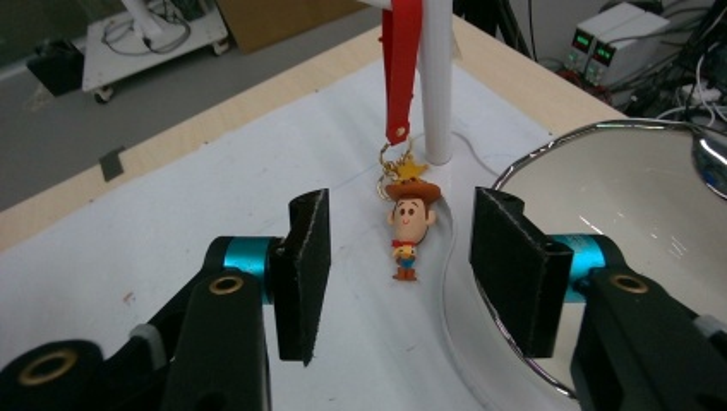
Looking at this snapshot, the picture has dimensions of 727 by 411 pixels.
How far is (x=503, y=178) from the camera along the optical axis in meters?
0.187

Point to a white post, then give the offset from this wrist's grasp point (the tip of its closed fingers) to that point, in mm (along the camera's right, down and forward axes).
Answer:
(438,77), offset (38, -86, 121)

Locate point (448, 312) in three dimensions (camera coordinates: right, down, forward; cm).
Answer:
(5.3, 6.7, 23.1)

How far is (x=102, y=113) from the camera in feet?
5.180

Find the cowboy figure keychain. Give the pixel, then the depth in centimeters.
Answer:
(407, 225), 25.8 centimeters

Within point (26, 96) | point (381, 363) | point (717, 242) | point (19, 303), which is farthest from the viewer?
point (26, 96)

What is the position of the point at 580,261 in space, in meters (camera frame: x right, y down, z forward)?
(0.045, 0.012, 0.076)

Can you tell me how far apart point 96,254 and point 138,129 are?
136.7cm

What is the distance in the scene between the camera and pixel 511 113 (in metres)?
0.328

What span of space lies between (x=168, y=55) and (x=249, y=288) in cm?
185.8

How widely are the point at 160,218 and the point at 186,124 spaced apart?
0.152m

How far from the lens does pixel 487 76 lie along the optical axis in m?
0.364

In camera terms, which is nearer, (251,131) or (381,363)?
(381,363)

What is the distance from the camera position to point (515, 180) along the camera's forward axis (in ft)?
0.625

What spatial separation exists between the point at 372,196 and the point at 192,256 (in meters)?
0.155

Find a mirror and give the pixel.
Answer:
(633, 213)

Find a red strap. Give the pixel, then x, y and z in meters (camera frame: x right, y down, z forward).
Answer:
[398, 69], at (0.021, -0.079, 0.215)

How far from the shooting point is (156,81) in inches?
65.06

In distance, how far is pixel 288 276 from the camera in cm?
7.4

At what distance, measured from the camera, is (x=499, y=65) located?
1.215 ft

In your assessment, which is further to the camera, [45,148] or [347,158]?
[45,148]
